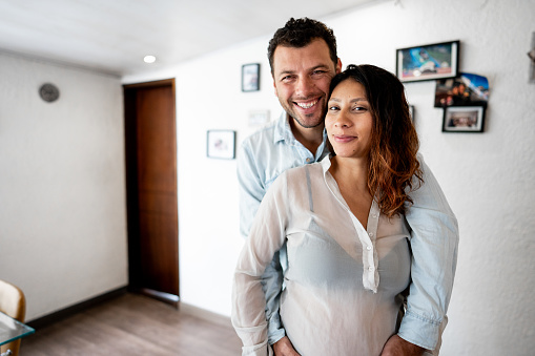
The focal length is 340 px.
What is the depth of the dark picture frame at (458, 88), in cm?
186.4
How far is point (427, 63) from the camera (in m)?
1.94
